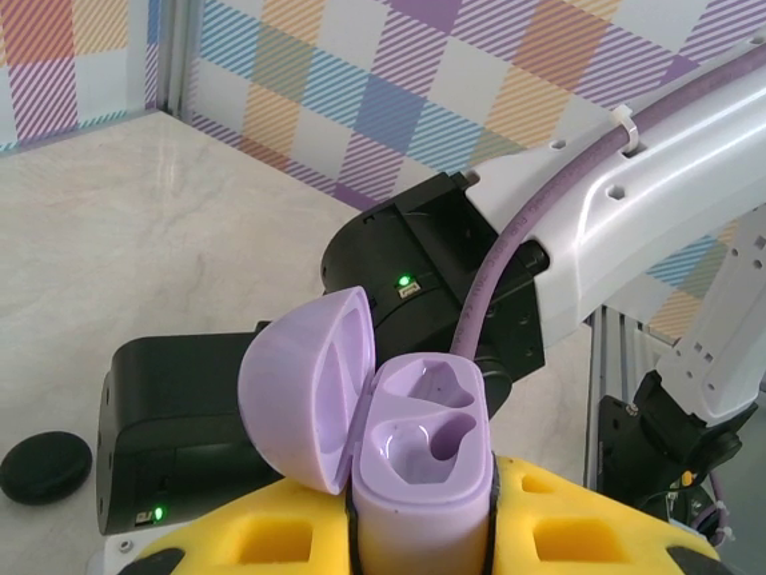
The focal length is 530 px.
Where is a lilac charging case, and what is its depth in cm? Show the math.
Location: (405, 428)
Endpoints: (289, 313), (485, 551)
Size in pixels = sqrt((485 - 289)^2 + (551 - 313)^2) = 308 px
Physical size: about 4.4 cm
Distance from the camera = focal length * physical size / size in pixels = 530 * 4.4 / 308 = 7.6 cm
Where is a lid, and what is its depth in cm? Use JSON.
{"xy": [307, 371], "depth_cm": 6.8}
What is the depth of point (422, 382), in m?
0.095
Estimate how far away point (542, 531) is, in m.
0.067
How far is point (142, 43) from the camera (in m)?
0.739
